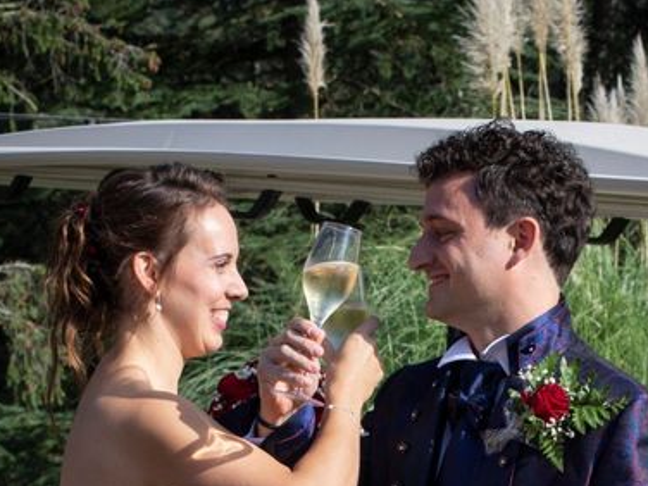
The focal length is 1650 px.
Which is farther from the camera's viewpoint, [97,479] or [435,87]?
[435,87]

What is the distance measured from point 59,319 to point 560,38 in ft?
18.1

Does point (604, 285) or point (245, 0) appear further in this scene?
point (245, 0)

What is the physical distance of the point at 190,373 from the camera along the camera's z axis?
7413mm

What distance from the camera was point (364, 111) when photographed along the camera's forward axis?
12.2m

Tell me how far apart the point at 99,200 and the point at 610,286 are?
4.16 metres

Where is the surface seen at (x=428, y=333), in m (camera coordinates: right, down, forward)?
(0.42, 0.36, 6.65)

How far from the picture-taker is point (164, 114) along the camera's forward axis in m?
11.7

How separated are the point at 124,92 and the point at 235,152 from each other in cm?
783

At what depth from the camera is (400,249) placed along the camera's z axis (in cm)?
723

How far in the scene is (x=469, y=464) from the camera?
2519 mm

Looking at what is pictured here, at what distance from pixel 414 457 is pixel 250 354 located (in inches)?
171

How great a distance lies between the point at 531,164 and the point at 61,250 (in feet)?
2.63

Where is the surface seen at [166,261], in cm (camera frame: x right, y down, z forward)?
(-26, 3, 268)

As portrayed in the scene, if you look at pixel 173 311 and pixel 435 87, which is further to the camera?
pixel 435 87

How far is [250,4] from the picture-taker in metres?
12.8

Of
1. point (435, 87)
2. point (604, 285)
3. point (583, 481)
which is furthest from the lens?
point (435, 87)

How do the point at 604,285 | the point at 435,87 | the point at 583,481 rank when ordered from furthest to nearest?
the point at 435,87, the point at 604,285, the point at 583,481

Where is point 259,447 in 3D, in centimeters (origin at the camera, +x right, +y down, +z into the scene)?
(-10, 33, 264)

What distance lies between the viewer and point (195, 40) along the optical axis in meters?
12.9

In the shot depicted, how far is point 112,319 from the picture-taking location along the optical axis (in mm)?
2731

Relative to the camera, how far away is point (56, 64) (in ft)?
35.5

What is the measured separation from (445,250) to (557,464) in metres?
0.37
